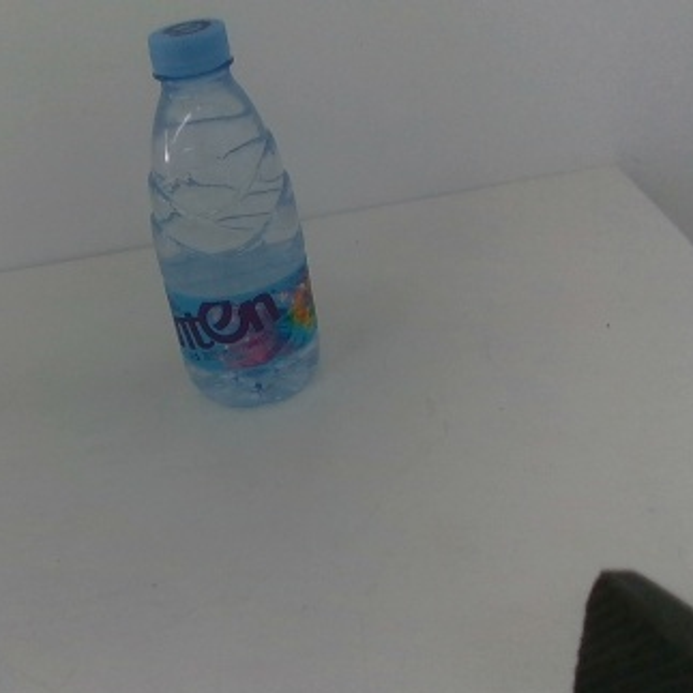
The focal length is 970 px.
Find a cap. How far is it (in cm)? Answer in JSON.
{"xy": [192, 50], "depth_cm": 37.9}
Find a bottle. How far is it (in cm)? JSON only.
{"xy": [224, 213], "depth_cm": 40.7}
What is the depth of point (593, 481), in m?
0.375
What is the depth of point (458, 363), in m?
0.463
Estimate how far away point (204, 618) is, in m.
0.349
